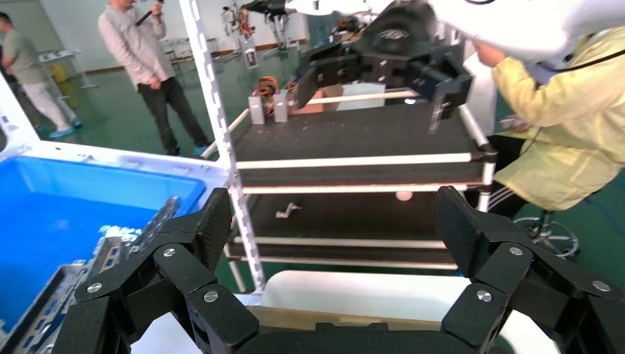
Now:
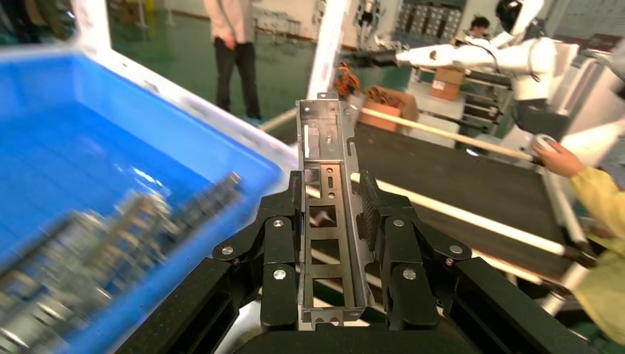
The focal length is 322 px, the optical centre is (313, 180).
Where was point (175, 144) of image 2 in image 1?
[122, 194]
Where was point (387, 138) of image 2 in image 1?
[317, 119]
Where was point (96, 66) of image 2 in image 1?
[33, 159]
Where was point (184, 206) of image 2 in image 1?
[142, 233]
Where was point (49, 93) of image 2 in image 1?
[7, 194]
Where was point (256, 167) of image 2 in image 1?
[186, 187]
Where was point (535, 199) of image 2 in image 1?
[450, 124]
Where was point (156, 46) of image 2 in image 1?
[84, 113]
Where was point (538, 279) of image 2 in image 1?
[465, 187]
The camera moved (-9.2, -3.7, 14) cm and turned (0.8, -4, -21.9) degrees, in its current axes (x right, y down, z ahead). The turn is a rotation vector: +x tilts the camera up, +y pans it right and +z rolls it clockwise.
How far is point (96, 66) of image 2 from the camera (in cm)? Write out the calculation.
Match in image 1: (33, 159)
Lens distortion: small
With the camera's turn undone = (33, 159) rotated by (-0.8, 4, 21.9) degrees = (96, 71)
Disparity in y = 71 - 66 = 5 px, too small to triangulate
Depth by eye ≈ 44.5 cm
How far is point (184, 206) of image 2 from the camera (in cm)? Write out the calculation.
Match in image 1: (142, 233)
Lens distortion: small
With the camera's turn undone = (142, 233) rotated by (-0.8, 4, 21.9) degrees = (161, 174)
Disparity in y = 174 - 206 = -32 px
Pixels from centre = 174 - 180 = -6 px
Depth = (focal length × move down - pixels from centre × move ahead) / disparity = (322 × (-3.7) - (-6) × 14) / (-32) = (-1191.4 - (-84)) / (-32) = -1107.4 / (-32) = 34.6 cm
